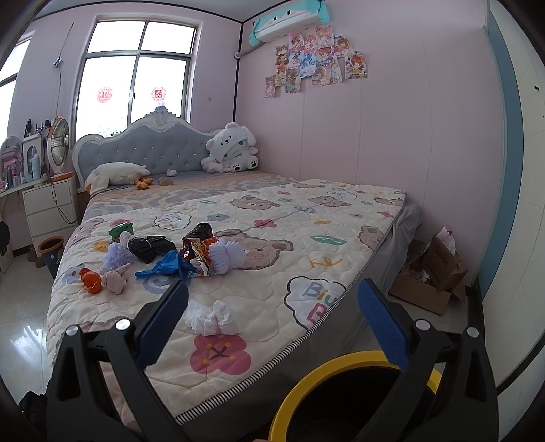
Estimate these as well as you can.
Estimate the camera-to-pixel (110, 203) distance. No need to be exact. 3 ft
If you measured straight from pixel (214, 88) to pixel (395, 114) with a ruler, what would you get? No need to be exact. 7 ft
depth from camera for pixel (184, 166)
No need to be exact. 7 ft
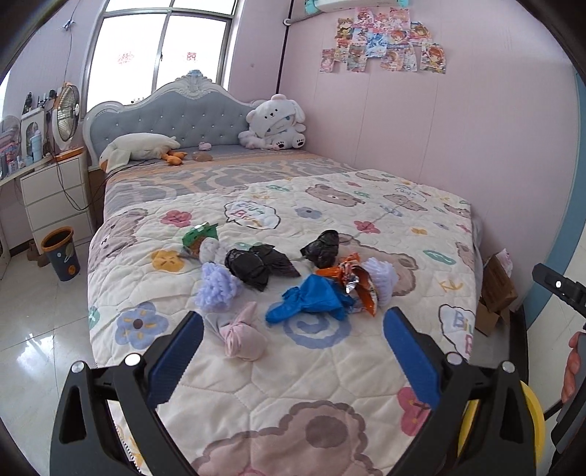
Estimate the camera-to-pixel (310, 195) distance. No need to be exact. 3 ft
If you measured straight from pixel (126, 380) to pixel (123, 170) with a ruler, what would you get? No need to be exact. 5 ft
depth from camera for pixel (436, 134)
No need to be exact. 4 ft
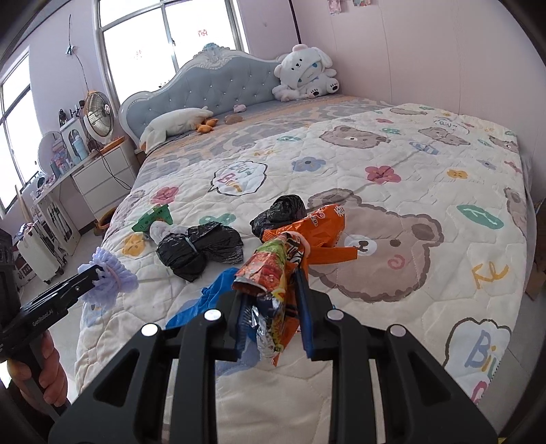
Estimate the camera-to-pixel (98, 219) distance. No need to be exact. 5 ft
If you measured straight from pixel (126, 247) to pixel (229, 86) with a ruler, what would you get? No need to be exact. 6 ft
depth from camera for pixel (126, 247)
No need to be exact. 1 ft
